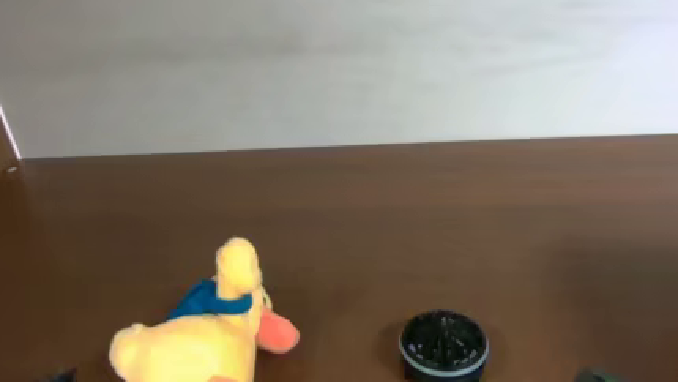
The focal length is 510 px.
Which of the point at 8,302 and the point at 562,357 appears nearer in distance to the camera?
the point at 562,357

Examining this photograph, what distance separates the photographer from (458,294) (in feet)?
1.229

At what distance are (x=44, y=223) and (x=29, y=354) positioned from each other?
0.217m

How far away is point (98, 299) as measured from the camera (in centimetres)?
41.0

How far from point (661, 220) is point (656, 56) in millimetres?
211

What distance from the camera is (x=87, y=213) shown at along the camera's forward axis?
54.6 cm

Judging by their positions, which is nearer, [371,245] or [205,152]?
[371,245]

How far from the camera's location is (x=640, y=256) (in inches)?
15.42

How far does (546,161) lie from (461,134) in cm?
10.6

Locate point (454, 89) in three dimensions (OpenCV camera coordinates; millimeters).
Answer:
(131, -115, 589)

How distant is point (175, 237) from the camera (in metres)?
0.485

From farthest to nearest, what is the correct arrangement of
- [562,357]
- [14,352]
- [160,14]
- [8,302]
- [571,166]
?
[160,14] → [571,166] → [8,302] → [14,352] → [562,357]

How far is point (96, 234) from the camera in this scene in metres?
0.503

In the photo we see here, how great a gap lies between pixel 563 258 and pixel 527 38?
0.872ft

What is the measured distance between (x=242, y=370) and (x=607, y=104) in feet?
1.639

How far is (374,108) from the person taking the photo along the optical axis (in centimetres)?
61.1

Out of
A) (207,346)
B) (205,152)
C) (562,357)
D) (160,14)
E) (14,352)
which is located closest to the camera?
(207,346)

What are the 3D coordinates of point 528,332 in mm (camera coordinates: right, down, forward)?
(125, 93, 334)

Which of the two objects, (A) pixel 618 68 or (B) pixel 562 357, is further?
(A) pixel 618 68

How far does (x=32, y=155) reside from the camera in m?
0.707

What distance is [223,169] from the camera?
612 millimetres

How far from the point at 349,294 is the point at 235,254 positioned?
0.119 meters

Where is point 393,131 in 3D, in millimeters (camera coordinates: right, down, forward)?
(65, -70, 621)
